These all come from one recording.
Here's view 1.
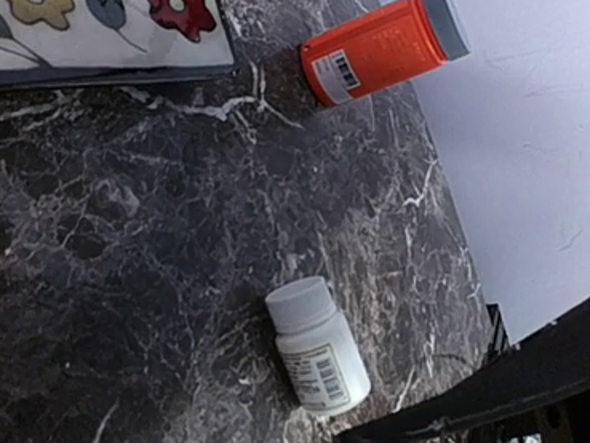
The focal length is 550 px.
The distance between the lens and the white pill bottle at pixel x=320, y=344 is 232 millimetres.
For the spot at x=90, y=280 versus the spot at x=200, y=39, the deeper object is the spot at x=200, y=39.
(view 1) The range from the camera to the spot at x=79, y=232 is 169 millimetres.
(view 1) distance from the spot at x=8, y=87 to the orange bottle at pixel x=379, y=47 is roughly 251 millimetres
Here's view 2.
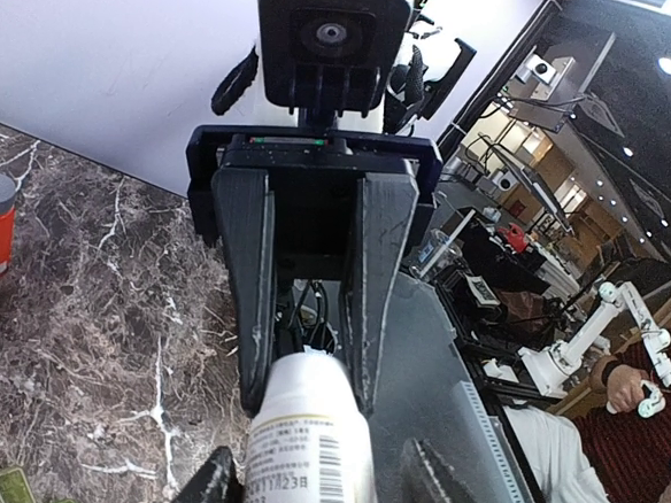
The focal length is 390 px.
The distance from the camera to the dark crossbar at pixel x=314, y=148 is 141 millimetres.
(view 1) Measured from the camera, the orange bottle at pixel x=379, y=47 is 336 millimetres away.
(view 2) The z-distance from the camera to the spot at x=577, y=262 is 4306 millimetres.
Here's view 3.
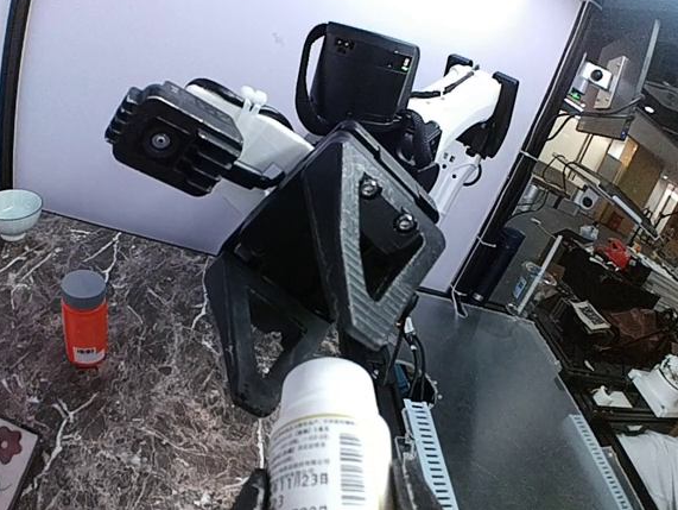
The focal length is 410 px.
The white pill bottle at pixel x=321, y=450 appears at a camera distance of 84 millimetres.
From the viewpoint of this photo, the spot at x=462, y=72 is 426 millimetres away.
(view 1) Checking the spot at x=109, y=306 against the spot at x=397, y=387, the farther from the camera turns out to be the spot at x=397, y=387.
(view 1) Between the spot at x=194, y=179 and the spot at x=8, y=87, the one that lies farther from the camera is the spot at x=194, y=179.
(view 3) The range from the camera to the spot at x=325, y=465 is 80 millimetres.
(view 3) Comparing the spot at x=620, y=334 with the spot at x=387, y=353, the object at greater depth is the spot at x=620, y=334.
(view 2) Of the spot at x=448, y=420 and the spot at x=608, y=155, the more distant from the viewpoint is the spot at x=608, y=155.
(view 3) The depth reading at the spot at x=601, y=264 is 3011 millimetres.
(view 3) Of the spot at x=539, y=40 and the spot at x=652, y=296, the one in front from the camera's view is the spot at x=539, y=40.
